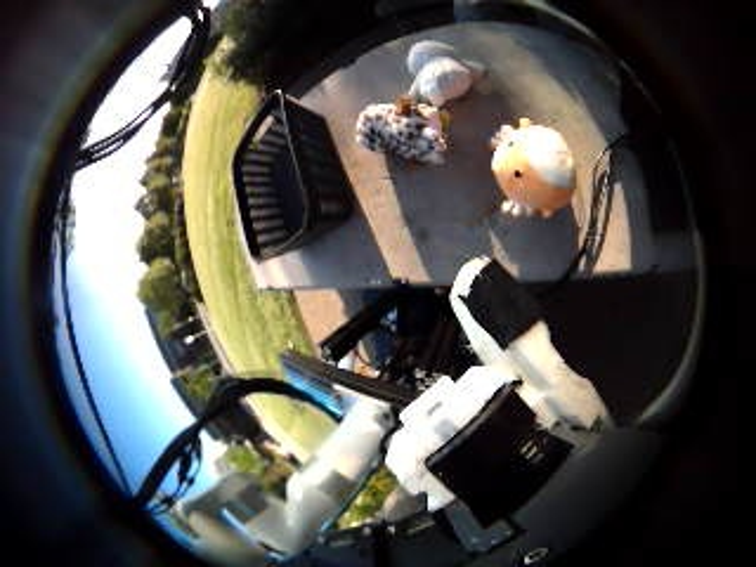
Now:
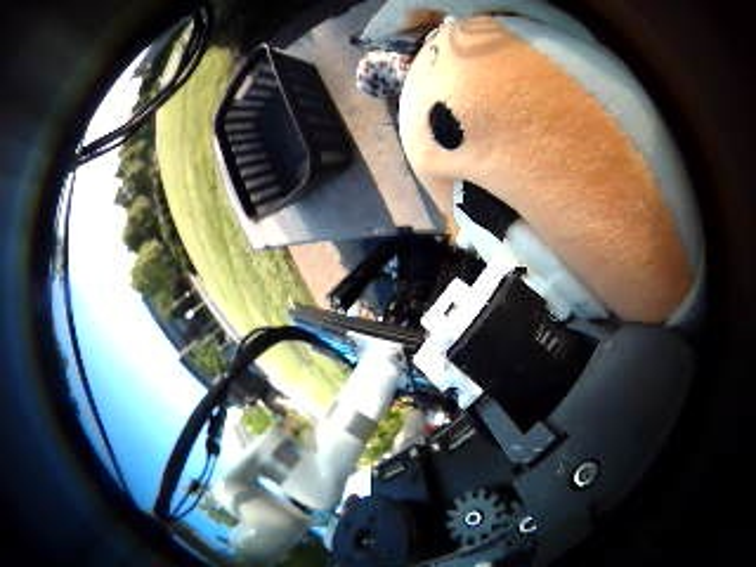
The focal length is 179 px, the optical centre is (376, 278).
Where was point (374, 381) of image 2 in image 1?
[357, 440]
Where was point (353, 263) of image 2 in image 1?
[353, 312]
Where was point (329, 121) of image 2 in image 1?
[331, 174]
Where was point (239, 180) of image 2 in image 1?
[248, 220]
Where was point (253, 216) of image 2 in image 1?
[258, 256]
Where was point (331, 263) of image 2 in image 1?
[333, 310]
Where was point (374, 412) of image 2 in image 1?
[352, 472]
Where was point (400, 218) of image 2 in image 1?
[397, 270]
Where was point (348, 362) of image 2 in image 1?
[334, 416]
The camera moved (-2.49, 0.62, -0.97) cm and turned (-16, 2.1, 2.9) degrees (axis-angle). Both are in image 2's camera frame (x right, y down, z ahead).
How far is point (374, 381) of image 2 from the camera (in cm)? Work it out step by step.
Same point in image 1: (357, 440)
Lens distortion: too large to triangulate
Depth by eye ≈ 31.1 cm
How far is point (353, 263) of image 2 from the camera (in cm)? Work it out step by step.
Same point in image 1: (353, 312)
Lens distortion: small
Corrected for the turn = (353, 312) rotated by (16, -2.1, -2.9) degrees = (347, 263)
Shift in x = 347 - 353 = -6 px, too small to triangulate
Depth by eye ≈ 128.8 cm
